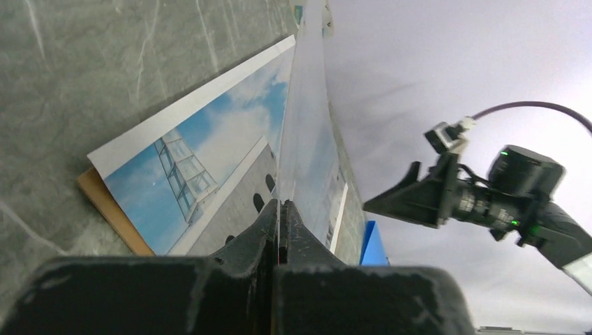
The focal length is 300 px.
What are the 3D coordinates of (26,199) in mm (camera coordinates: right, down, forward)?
(-120, 14, 133)

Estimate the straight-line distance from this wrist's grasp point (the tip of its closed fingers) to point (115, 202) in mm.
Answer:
95

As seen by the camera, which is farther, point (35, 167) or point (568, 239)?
point (568, 239)

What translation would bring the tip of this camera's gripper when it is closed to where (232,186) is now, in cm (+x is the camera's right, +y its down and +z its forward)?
(-4.9, -0.2, 11.5)

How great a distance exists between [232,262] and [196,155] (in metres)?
0.172

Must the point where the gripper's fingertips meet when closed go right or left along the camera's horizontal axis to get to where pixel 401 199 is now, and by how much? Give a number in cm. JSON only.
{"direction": "right", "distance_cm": 14.7}

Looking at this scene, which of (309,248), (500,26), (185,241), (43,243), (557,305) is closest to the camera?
(309,248)

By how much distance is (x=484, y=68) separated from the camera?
0.572 meters

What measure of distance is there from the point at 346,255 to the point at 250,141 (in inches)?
12.36

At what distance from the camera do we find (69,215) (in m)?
0.147

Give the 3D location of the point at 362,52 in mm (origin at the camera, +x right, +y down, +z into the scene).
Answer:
(139, -240, 617)

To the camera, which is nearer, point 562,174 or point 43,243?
point 43,243

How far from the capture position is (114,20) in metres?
0.192

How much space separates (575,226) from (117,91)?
0.525 meters

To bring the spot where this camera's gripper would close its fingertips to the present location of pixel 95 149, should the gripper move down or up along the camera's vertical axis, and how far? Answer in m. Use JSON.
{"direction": "up", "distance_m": 0.028}

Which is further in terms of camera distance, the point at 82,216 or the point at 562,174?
the point at 562,174

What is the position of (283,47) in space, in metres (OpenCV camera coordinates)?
(-0.017, -0.177, 0.436)

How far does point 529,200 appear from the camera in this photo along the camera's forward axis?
0.394 m

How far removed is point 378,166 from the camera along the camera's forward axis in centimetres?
72.2

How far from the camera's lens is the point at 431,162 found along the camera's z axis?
26.86 inches

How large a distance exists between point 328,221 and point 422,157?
1.124ft

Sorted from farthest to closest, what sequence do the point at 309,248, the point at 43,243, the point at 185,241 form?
the point at 185,241
the point at 43,243
the point at 309,248

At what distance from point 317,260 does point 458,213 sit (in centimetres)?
40.4

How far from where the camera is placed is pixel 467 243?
29.61 inches

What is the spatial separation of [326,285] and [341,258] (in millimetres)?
489

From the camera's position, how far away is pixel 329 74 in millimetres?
654

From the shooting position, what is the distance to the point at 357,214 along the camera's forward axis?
0.639 meters
